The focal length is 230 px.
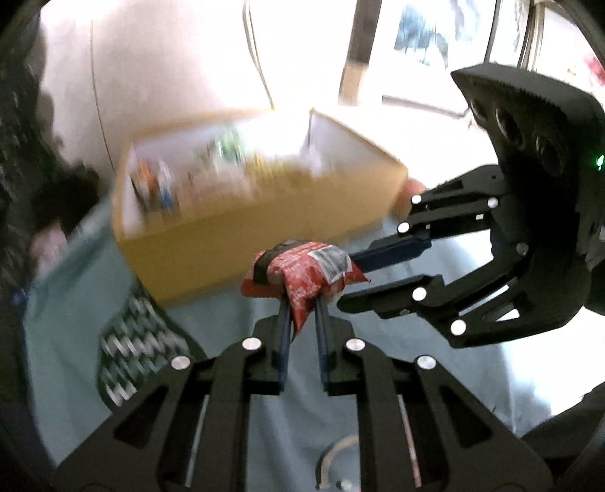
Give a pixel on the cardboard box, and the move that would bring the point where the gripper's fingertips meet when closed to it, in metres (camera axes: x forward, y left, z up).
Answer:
(211, 242), offset (0.059, 0.077, 0.033)

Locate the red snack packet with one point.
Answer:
(302,276)

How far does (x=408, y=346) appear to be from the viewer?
0.232 meters

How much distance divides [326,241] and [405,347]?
0.540ft

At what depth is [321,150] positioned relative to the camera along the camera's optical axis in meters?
0.466

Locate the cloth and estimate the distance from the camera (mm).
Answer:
(290, 422), 167 mm

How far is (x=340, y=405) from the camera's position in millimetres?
183

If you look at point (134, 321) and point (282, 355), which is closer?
point (282, 355)

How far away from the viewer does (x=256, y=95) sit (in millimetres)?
365

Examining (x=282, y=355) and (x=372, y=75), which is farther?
(x=372, y=75)

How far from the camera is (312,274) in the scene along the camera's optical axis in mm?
124

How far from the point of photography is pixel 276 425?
0.164 metres

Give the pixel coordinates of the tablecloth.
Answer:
[75,302]

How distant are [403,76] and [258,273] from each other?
598 millimetres

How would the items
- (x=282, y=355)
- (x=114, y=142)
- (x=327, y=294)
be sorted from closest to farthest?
(x=282, y=355), (x=327, y=294), (x=114, y=142)

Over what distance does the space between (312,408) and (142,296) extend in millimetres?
226

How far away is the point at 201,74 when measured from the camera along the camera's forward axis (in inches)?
11.18

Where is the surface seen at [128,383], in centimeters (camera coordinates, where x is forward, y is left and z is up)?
(15.7, 18.1, -14.8)

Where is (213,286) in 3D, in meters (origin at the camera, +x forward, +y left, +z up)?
(0.238, 0.096, -0.049)

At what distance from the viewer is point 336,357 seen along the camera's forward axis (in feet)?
0.227

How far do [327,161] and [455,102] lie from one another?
2.072 feet
